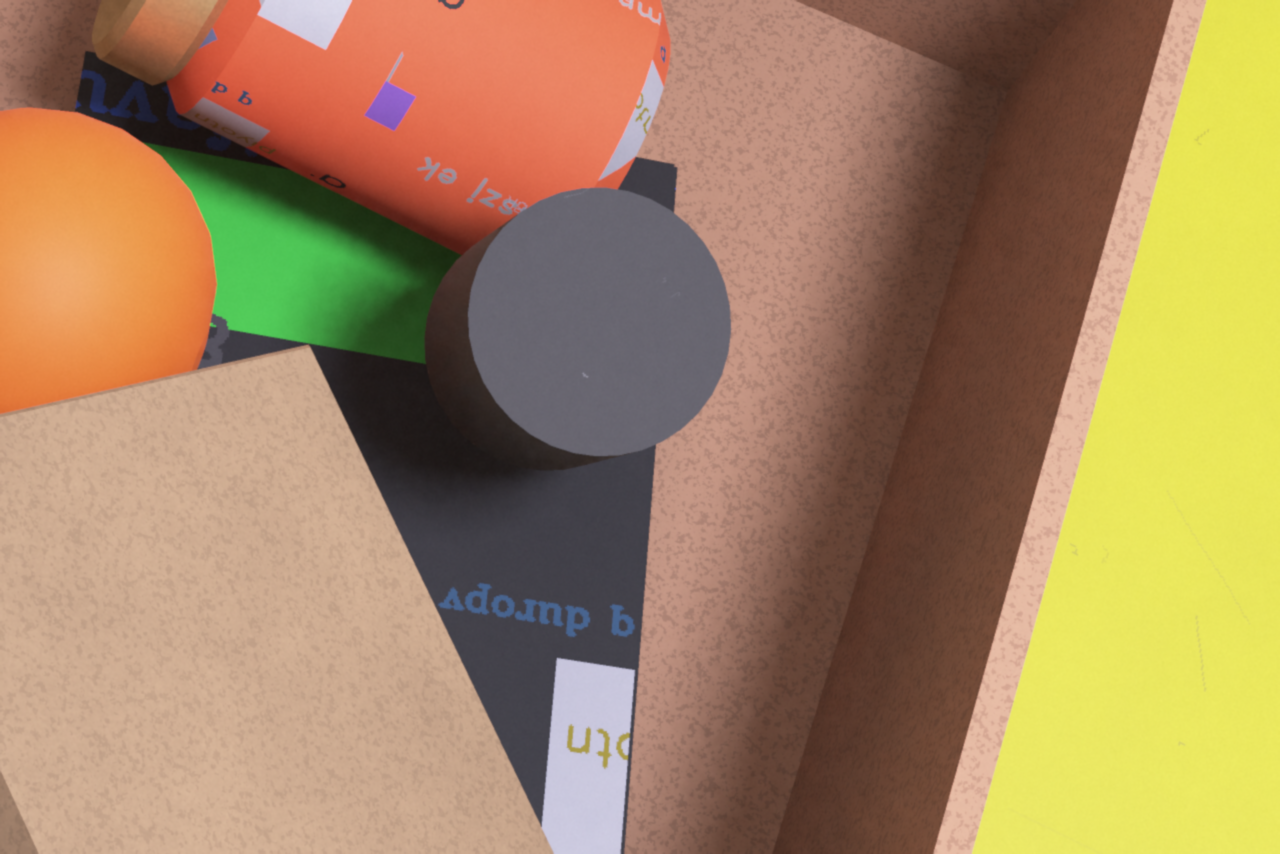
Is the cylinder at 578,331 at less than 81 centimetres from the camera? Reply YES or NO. YES.
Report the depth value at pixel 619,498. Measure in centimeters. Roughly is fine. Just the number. 58
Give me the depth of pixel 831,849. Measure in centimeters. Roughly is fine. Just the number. 53
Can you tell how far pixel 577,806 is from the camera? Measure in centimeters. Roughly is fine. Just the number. 56
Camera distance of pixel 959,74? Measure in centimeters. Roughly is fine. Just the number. 66
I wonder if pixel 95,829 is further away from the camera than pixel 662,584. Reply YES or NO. NO.
